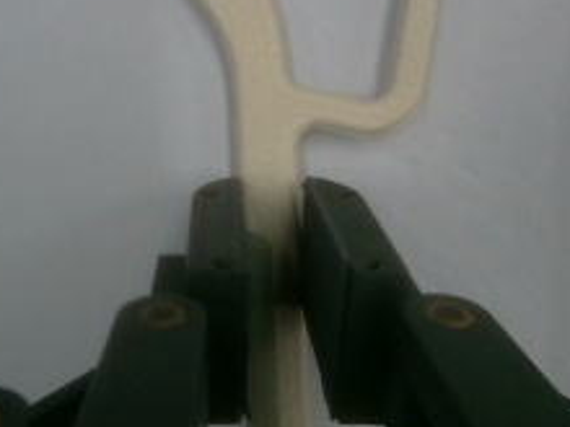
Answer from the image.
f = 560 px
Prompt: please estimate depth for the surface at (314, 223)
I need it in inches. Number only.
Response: 3.5

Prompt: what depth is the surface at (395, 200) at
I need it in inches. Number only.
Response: 4.5

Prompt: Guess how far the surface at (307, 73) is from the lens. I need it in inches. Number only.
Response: 4.4

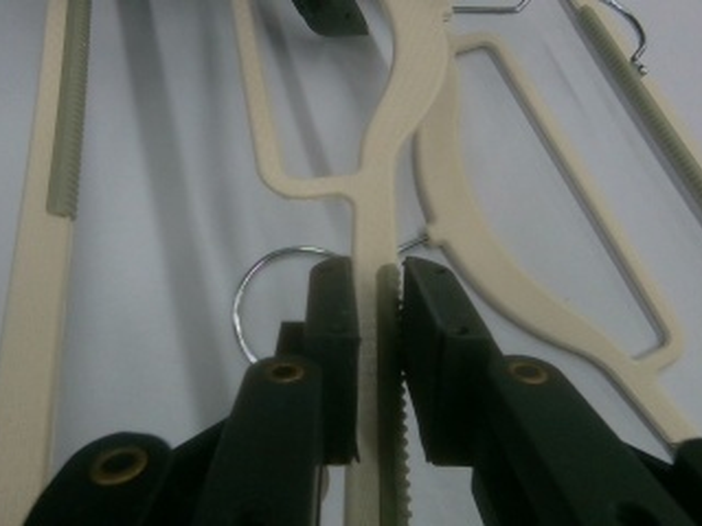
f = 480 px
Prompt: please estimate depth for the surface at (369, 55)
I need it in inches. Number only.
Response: 7.8

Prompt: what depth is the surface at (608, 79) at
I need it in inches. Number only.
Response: 8.5

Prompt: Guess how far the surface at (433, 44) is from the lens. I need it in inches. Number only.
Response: 5.0

